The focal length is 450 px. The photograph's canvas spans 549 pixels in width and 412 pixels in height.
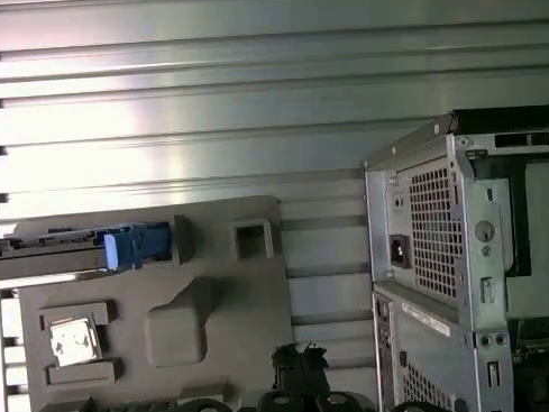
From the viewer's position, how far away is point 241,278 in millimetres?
361

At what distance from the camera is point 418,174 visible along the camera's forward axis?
0.290 meters

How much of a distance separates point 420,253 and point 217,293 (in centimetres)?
16.2

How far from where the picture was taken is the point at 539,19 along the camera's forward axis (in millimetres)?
386

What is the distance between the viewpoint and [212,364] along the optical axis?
0.357 metres

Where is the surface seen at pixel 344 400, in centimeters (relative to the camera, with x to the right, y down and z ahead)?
(1.8, 5.0, 11.4)

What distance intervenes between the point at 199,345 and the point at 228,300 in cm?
13.8

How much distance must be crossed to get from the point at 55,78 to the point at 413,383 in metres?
0.359

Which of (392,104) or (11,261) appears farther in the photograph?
(392,104)

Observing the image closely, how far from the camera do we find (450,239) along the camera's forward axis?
24.9 centimetres

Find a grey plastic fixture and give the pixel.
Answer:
(209, 305)

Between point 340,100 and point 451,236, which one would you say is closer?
point 451,236

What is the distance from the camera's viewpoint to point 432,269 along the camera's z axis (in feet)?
0.903

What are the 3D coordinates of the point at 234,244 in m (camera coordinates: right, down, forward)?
(-0.029, 0.028, 0.322)

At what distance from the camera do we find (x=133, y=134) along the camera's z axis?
36.7 centimetres

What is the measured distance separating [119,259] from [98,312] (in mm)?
167

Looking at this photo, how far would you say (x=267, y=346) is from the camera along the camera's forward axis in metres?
0.360

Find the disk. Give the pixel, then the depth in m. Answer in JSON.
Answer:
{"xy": [51, 253], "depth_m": 0.209}

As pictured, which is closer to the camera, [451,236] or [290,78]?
[451,236]
